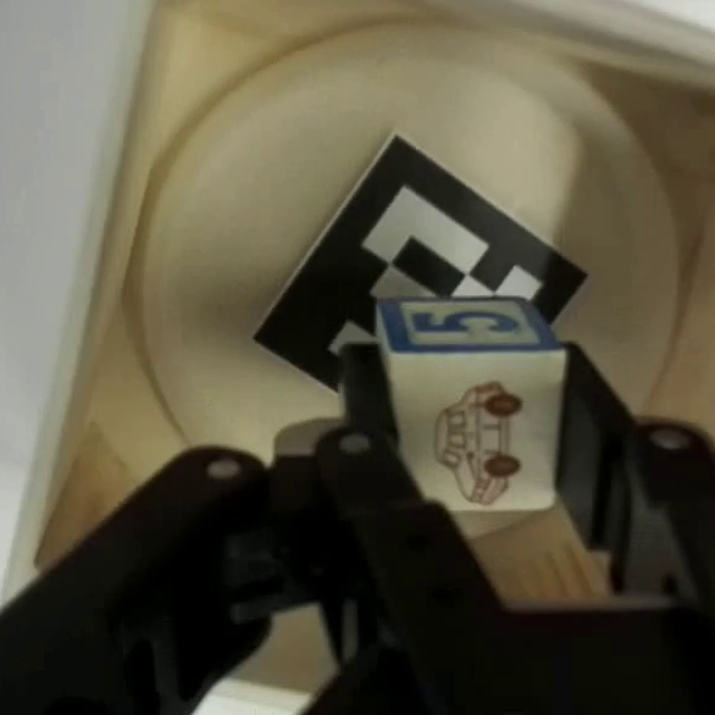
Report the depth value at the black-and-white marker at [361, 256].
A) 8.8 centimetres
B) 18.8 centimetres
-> B) 18.8 centimetres
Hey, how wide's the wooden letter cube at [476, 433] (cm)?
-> 2.9 centimetres
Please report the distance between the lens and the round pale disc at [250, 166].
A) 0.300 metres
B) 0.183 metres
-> B) 0.183 metres
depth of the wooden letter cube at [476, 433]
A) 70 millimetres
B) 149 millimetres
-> B) 149 millimetres
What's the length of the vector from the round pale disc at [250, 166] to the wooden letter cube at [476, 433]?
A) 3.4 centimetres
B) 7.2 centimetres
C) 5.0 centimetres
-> B) 7.2 centimetres
